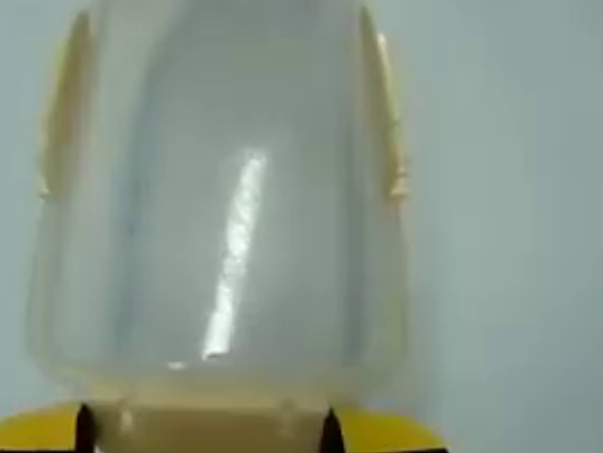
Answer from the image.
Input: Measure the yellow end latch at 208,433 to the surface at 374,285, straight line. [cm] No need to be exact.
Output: They're about 10 centimeters apart.
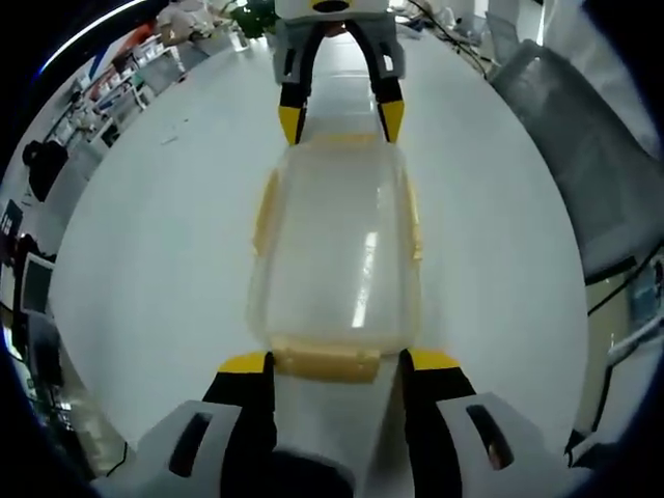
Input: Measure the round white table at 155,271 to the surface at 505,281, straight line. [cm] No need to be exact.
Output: They're about 31 centimeters apart.
